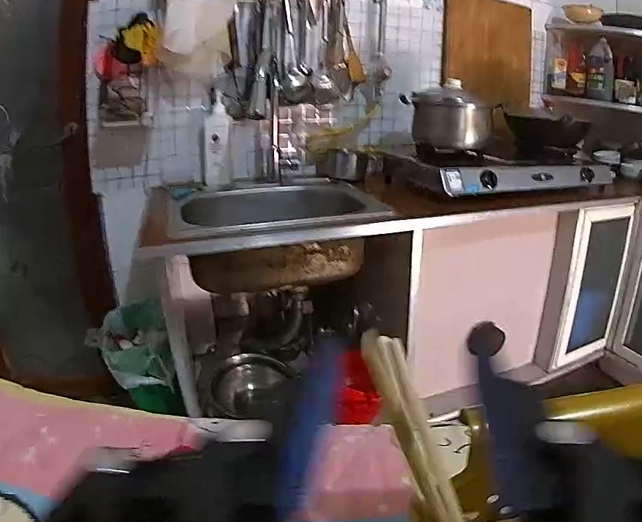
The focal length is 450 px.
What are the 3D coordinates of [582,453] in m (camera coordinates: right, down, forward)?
(0.048, 0.038, 0.071)

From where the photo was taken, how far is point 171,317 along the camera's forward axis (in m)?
0.90

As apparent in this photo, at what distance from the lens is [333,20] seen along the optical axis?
1285 mm

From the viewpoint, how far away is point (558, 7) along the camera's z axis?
5.092ft

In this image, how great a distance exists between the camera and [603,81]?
4.903 feet

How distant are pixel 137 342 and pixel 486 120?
46.77 inches

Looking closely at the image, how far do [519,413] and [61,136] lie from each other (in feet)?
4.78

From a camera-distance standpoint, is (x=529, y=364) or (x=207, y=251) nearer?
(x=207, y=251)

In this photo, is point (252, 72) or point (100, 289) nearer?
point (252, 72)

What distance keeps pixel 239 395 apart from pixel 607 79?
71.02 inches

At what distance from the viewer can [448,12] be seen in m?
1.41

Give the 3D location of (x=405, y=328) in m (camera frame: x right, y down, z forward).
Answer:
(0.212, 0.171, 1.132)

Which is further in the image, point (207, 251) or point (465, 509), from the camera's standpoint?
point (207, 251)

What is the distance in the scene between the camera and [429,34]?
4.713 feet

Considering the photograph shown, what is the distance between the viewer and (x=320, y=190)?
124.4cm

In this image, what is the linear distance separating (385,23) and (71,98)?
104.3cm

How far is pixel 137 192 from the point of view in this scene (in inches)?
52.38

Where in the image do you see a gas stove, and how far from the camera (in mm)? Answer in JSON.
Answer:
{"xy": [497, 174], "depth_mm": 1119}

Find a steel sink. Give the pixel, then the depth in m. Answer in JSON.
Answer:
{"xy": [272, 209], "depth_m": 1.142}
